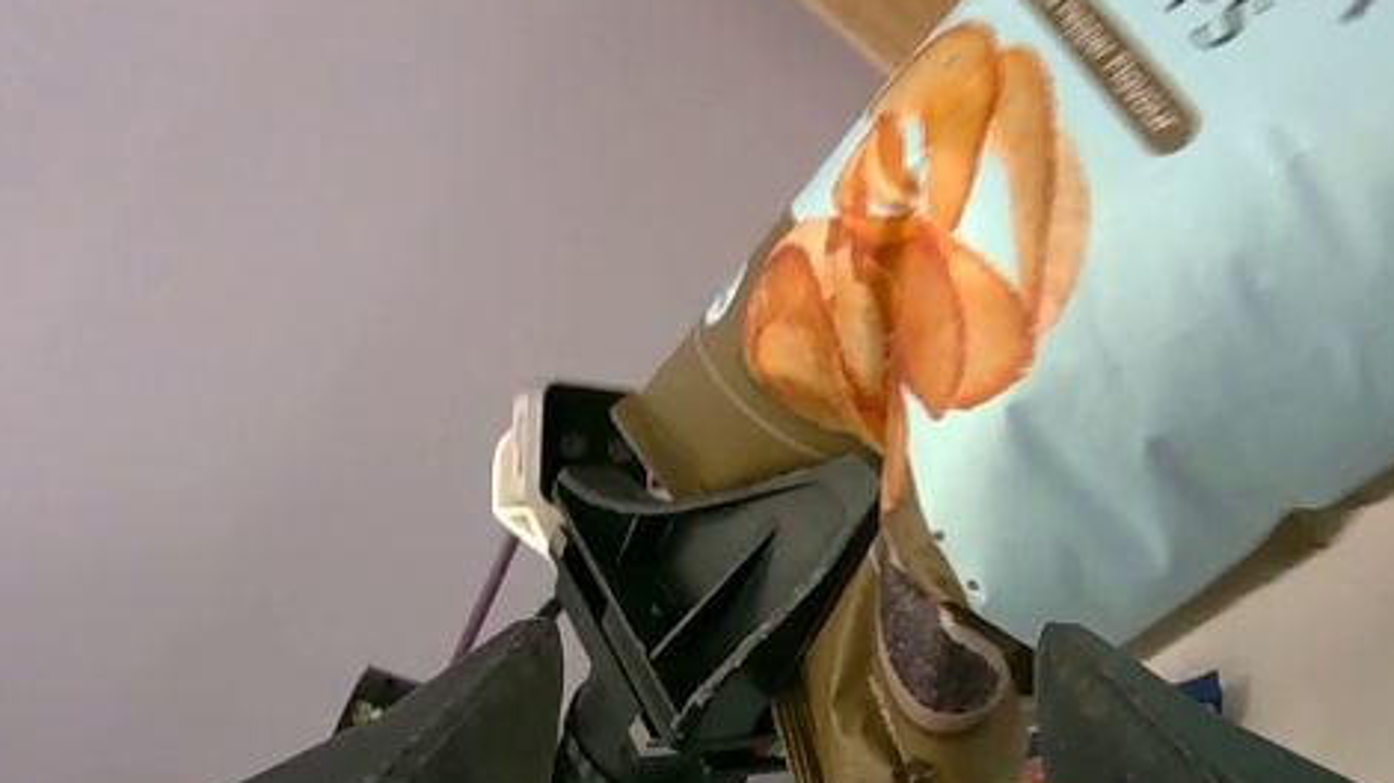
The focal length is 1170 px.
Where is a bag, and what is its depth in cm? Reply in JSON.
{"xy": [1339, 111], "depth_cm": 16.8}
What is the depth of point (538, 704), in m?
0.138
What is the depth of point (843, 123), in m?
0.781
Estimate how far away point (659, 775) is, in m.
0.330
